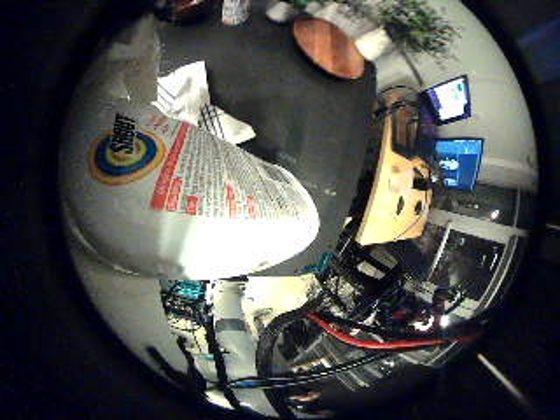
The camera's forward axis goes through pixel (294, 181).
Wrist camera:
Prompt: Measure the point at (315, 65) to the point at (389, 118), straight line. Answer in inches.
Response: 16.4 inches.

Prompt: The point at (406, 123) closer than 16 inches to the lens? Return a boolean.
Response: False

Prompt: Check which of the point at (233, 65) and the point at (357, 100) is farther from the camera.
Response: The point at (357, 100).

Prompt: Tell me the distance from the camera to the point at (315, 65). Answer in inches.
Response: 11.8 inches.

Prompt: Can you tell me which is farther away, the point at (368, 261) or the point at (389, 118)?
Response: The point at (368, 261).

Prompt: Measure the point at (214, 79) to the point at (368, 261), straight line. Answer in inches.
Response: 86.8 inches.

